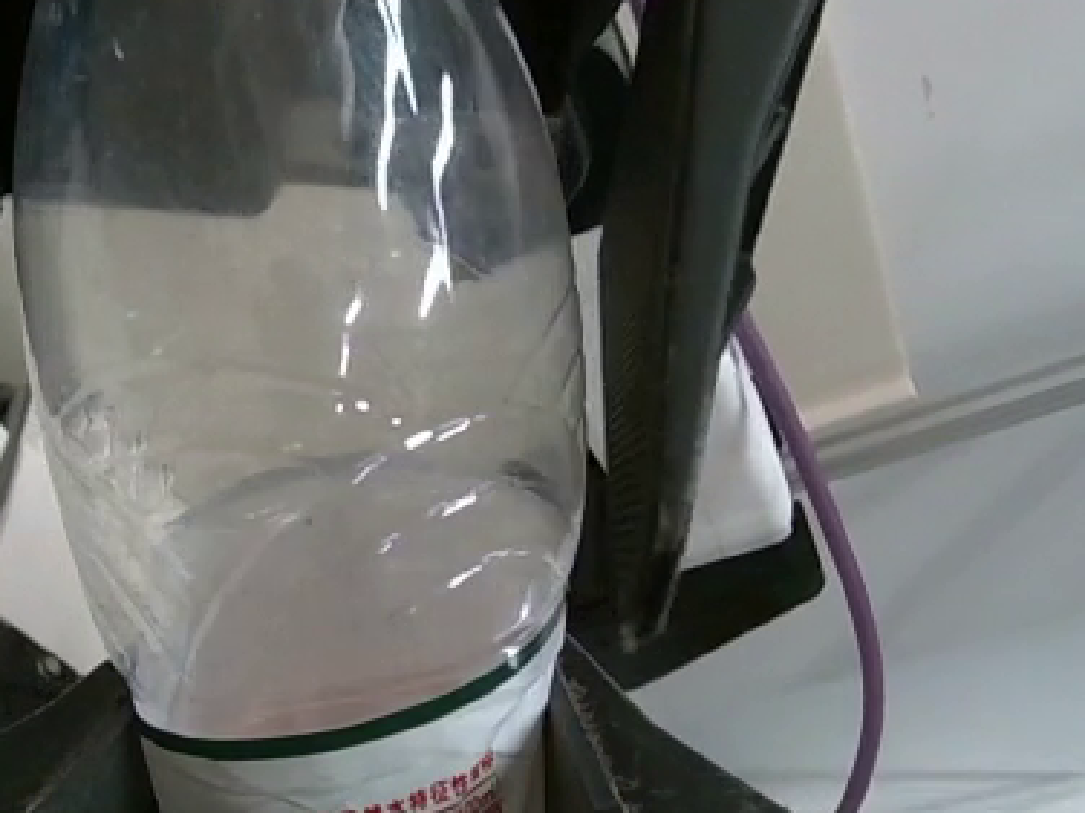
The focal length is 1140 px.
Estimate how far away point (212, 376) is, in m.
0.10
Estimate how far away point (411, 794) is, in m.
0.11
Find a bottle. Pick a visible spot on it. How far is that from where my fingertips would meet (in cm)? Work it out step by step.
Where the fingertips would meet: pixel (364, 649), depth ≈ 14.9 cm
Bottle: pixel (295, 263), depth ≈ 9.9 cm
Ahead = object depth - fingertip depth = 9.9 - 14.9 = -5.0 cm
Right of the fingertips ≈ -0.4 cm
Down from the fingertips ≈ -3.9 cm
Total distance = sqrt(ahead^2 + right^2 + down^2) = sqrt((-5.0)^2 + (-0.4)^2 + (-3.9)^2) = 6.4 cm
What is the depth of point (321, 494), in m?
0.10
